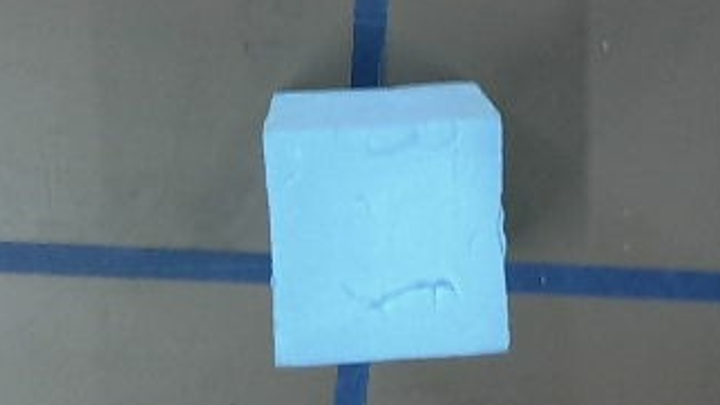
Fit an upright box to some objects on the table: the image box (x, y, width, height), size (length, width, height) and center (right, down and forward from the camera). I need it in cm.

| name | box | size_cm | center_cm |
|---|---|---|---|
| light blue cube | [264, 83, 246, 282] | [6.4, 5.8, 6.0] | [0.6, 0.0, 28.8] |

